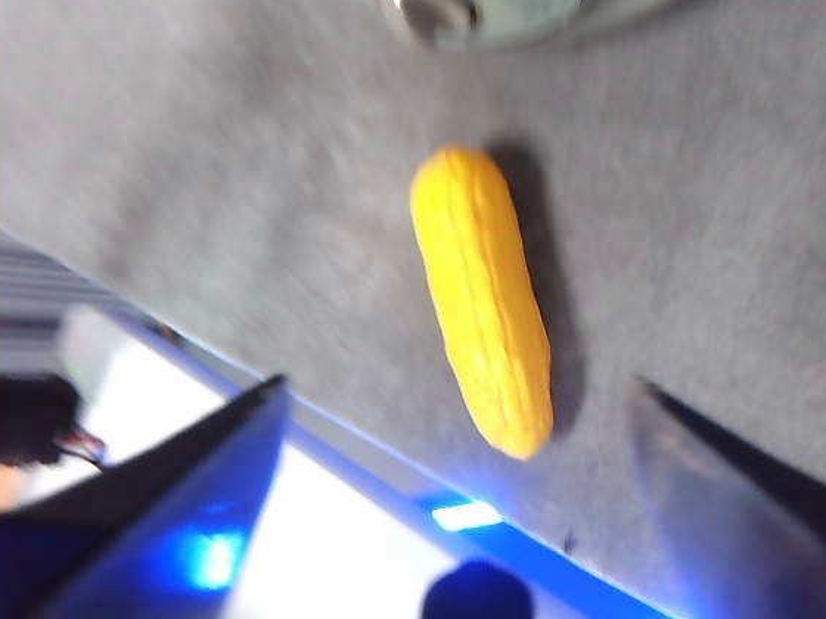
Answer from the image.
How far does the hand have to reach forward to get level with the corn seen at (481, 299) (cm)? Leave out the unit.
14.3
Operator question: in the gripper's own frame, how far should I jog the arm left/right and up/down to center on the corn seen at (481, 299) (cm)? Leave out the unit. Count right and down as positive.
[0.4, 4.0]
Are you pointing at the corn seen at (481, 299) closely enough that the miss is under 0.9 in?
no
